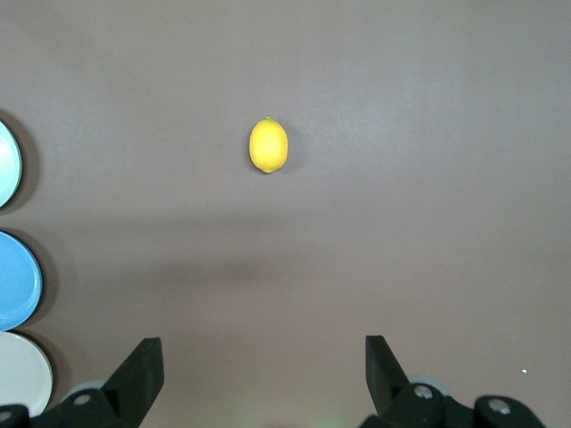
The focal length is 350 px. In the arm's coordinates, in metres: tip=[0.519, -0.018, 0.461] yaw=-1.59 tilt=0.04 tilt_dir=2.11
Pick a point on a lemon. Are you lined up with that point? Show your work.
Lemon: pixel (268, 137)
Going straight down, the gripper lands at: (288, 213)
Offset right in the image ≈ -0.027 m
Offset up in the image ≈ 0.127 m
Image right, in the arm's axes = (cos(yaw), sin(yaw)) = (cos(-1.59), sin(-1.59)) = (-0.019, -1.000)
Image up, in the arm's axes = (-sin(yaw), cos(yaw)) = (1.000, -0.019)
Move = offset right * image right + offset up * image up = -0.027 * (-0.019, -1.000) + 0.127 * (1.000, -0.019) = (0.128, 0.025) m
Goal = tip + move = (0.519, -0.018) + (0.128, 0.025) = (0.647, 0.007) m
Distance to move = sqrt(0.128^2 + 0.025^2) = 0.130 m
Lined up (within 0.02 m)? 0.130 >= 0.02, so no
